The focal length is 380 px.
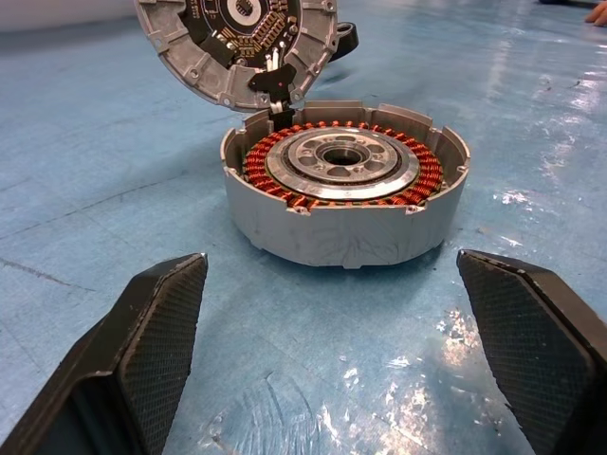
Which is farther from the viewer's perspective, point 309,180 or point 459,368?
point 309,180

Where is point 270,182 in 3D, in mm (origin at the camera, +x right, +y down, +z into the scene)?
(-12, -18, 135)

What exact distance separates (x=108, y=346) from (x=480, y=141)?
0.721 feet

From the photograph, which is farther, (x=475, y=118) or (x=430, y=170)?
(x=475, y=118)

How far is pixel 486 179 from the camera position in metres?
0.185

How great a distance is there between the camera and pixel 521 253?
0.467ft

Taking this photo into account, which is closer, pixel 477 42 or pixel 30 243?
pixel 30 243

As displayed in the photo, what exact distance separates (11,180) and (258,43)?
140mm

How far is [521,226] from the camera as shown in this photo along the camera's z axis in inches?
6.15

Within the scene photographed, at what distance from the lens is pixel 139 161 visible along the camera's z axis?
0.656ft

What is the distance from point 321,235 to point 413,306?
0.128ft

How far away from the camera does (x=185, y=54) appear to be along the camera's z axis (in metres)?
0.153

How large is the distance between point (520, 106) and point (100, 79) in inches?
13.23

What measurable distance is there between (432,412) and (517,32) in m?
0.555

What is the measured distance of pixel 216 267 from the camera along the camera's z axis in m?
0.135

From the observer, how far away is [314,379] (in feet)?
0.333

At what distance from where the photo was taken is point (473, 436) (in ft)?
0.295

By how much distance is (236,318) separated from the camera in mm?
118

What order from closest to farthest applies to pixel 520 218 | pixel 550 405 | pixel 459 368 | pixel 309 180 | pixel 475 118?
pixel 550 405 < pixel 459 368 < pixel 309 180 < pixel 520 218 < pixel 475 118

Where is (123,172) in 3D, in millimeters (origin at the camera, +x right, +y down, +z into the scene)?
(-92, -31, 191)

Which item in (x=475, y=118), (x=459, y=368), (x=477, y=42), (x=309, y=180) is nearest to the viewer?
(x=459, y=368)

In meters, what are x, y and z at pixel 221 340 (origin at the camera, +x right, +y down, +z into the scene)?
(-0.024, 0.033, 0.111)

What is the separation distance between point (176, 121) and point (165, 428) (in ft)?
0.680
